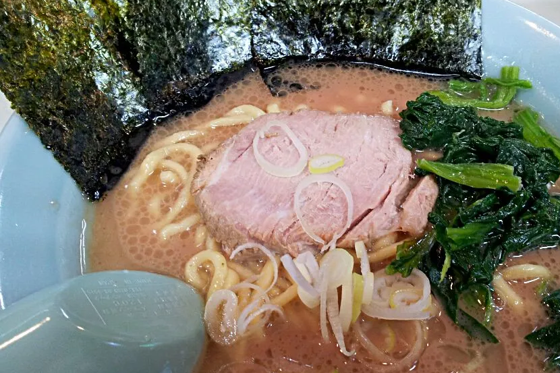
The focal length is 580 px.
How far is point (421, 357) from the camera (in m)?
0.184
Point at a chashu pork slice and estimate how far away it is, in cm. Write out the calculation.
Pixel: (321, 203)
Edge pixels: (191, 191), (430, 177)
Size in pixels = sqrt((430 - 191)^2 + (191 - 177)^2) = 239 px
Real size: about 8.5 cm
Depth = focal length * real size / size in pixels = 580 * 8.5 / 239 = 20.6 cm
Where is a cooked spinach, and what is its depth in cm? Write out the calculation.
Pixel: (488, 201)
Edge pixels: (482, 85), (494, 340)
Size in pixels = sqrt((494 - 482)^2 + (340 - 85)^2) = 255 px
Real size: about 8.8 cm
Depth = focal length * real size / size in pixels = 580 * 8.8 / 255 = 20.0 cm
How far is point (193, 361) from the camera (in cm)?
18.0
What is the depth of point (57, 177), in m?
0.201
